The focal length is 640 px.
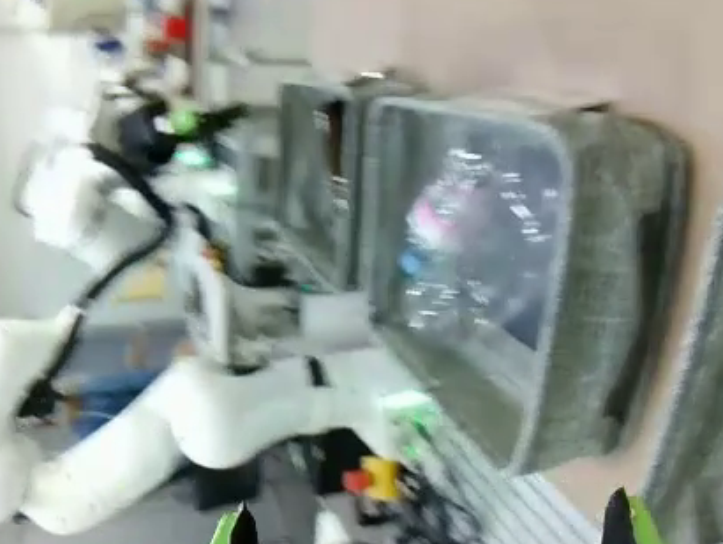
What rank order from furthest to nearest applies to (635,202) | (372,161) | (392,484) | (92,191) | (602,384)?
(392,484), (92,191), (372,161), (602,384), (635,202)

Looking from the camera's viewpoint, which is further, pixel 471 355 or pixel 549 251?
pixel 471 355

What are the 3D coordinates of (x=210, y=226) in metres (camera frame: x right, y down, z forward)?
(-0.571, -0.177, 2.406)

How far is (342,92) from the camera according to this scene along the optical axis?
624mm

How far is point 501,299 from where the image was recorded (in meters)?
0.510

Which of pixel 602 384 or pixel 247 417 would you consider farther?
pixel 247 417

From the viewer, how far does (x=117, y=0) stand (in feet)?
15.826

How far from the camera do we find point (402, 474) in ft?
3.348

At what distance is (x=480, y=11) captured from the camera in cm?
52.8

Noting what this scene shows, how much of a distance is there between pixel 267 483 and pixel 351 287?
3.062 metres

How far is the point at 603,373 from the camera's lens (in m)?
0.367

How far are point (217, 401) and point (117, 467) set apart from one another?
0.163 meters

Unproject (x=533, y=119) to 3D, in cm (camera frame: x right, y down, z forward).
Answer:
(10.0, -8.9, 35.8)

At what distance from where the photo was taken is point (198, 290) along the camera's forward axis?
2.506 metres

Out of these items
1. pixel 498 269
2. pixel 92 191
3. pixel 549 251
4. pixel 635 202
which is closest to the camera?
pixel 635 202

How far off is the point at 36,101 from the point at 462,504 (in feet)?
17.237

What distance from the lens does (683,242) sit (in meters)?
0.354

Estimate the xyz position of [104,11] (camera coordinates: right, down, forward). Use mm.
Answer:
(-2100, -2243, 4847)

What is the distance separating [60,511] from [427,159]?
23.98 inches

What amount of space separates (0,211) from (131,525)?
311.1 cm

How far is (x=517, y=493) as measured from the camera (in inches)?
29.51

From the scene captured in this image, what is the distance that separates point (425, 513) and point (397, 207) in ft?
1.877

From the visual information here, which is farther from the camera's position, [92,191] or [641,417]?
[92,191]
